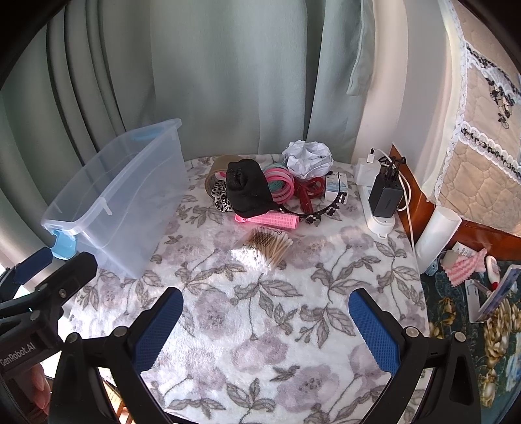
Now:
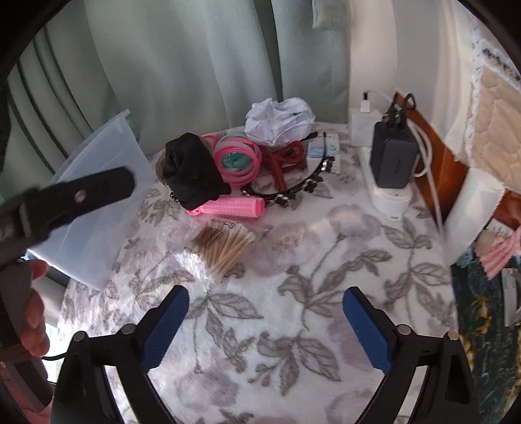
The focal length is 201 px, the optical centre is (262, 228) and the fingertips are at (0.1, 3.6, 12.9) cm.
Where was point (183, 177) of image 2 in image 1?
[247, 193]
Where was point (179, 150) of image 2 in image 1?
[244, 171]
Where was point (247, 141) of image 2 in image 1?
[287, 172]
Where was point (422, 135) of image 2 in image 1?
[407, 184]
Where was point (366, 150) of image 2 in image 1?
[366, 188]
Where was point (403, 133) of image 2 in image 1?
[394, 183]
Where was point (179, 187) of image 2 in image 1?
[241, 200]
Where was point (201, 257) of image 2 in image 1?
[260, 252]
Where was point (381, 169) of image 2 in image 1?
[377, 205]
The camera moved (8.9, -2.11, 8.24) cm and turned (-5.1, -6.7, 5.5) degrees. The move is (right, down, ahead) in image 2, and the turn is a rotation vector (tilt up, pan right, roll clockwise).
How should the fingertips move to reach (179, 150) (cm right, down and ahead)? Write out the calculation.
Match in image 1: (244, 171)
Lens distortion: too large to triangulate
Estimated depth ~ 19.5 cm
Right of the camera ~ -9.2 cm
Down from the camera ~ -8.6 cm
Offset = (right, down, depth) - fingertips = (-9.2, -8.6, 19.5) - (0.1, 3.6, 12.9) = (-9.3, -12.2, 6.6) cm
Is that point where the fingertips would close? no
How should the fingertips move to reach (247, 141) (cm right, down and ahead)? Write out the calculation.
Match in image 1: (287, 172)
Lens distortion: small
Corrected for the turn = (287, 172) rotated by (5.1, 6.7, -5.5) degrees = (306, 147)
Shift in x = 306 - 247 = 59 px
Pixels from centre = 306 - 262 = 44 px
Depth = (focal length * move right - pixels from centre * move ahead) / shift = (201 * 8.9 - 44 * 8.24) / 59 = (1788.9 - 362.56) / 59 = 1426.34 / 59 = 24.2 cm
Right of the camera ~ -2.0 cm
Down from the camera ~ -11.4 cm
Offset = (right, down, depth) - fingertips = (-2.0, -11.4, 24.2) - (0.1, 3.6, 12.9) = (-2.1, -15.0, 11.3) cm
Is that point where the fingertips would close? no
